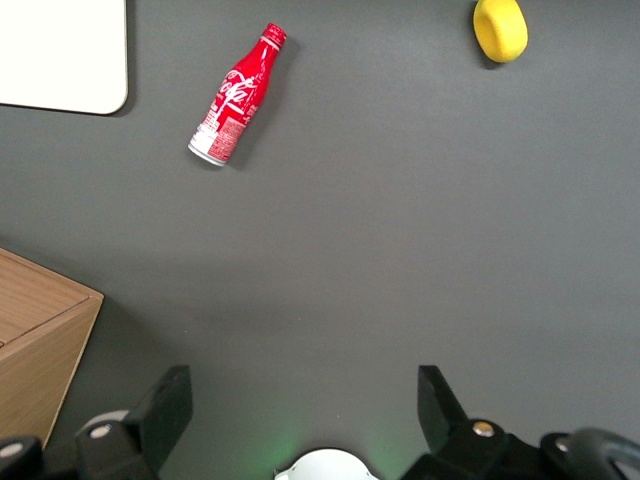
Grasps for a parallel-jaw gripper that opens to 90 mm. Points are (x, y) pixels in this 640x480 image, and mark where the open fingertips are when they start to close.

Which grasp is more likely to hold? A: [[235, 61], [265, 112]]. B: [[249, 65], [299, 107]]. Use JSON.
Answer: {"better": "A", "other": "finger_hits_object"}

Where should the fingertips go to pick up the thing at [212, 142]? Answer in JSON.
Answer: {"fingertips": [[219, 81], [266, 111]]}

